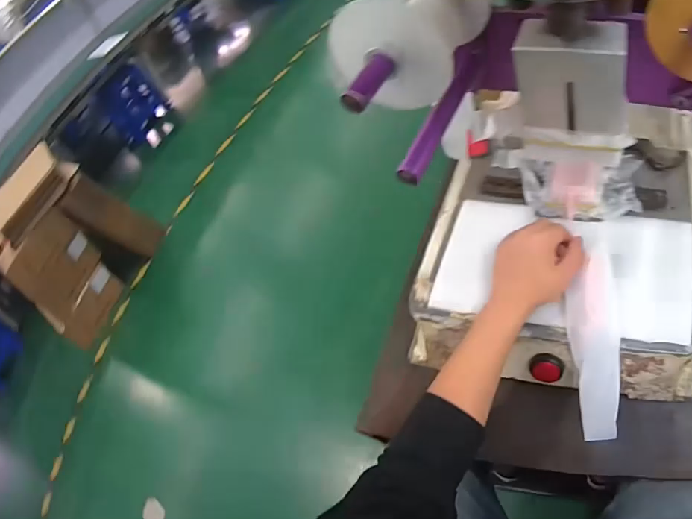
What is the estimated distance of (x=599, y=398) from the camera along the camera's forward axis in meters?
0.447

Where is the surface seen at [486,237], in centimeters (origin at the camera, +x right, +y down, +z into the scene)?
(19.3, -2.9, 61.4)

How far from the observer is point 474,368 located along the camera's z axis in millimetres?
499

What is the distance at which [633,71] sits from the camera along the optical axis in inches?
18.48

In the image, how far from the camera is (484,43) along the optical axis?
1.834 ft

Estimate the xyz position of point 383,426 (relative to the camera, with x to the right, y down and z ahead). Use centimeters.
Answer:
(4.1, 23.2, 61.3)

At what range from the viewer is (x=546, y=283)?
0.499 m

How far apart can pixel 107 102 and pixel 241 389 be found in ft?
6.480

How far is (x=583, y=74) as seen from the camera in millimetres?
406

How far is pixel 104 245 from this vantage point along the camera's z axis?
197.0 cm

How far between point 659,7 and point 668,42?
0.135 ft

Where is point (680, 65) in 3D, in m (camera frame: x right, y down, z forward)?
(0.348, -0.205, 0.361)

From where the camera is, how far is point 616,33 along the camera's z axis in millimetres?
370

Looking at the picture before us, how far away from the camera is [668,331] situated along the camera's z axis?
44.1 centimetres
